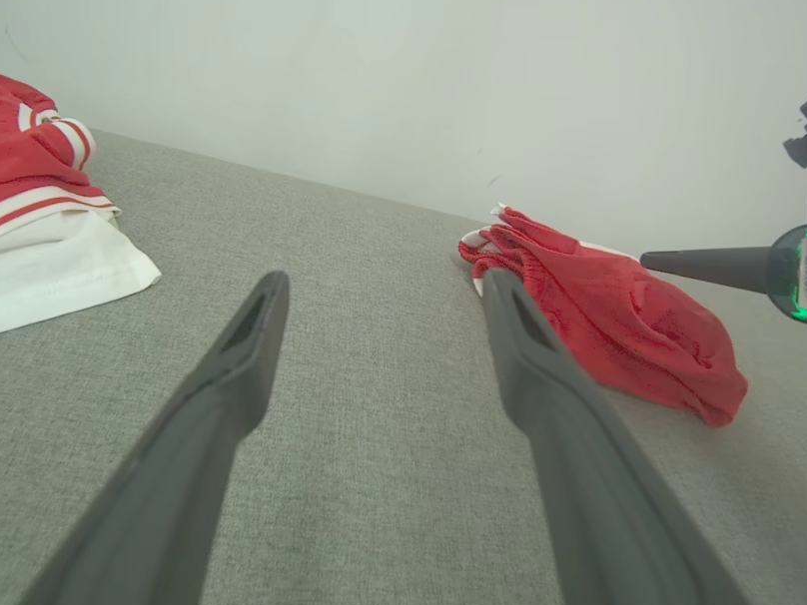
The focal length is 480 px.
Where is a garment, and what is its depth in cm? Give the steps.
Pixel: (619, 342)
Endpoints: (478, 230), (741, 402)
Span in the image = √((741 − 478)² + (402 − 230)²) = 314 px
Real span ≈ 19.3 cm
Depth = focal length × real span / span in the image = 480 × 19.3 / 314 = 29.5 cm
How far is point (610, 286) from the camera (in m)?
0.285
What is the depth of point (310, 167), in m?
0.620
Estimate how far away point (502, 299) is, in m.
0.096
